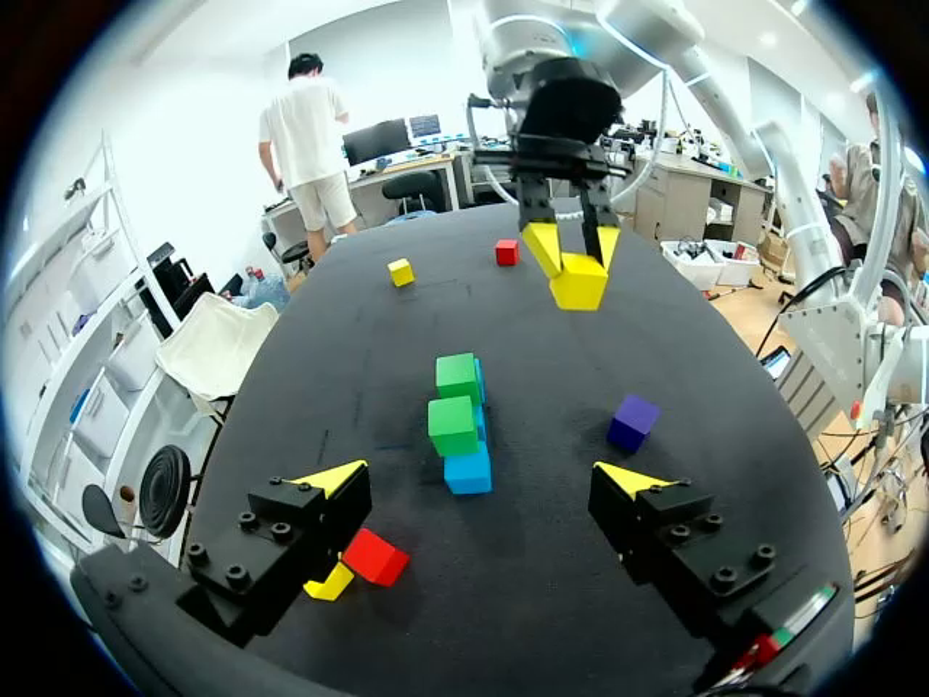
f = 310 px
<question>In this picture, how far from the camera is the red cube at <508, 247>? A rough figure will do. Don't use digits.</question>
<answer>Eighteen inches</answer>
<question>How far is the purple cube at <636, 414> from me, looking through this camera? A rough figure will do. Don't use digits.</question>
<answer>Eight inches</answer>
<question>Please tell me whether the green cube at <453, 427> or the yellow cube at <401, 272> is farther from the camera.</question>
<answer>The yellow cube</answer>
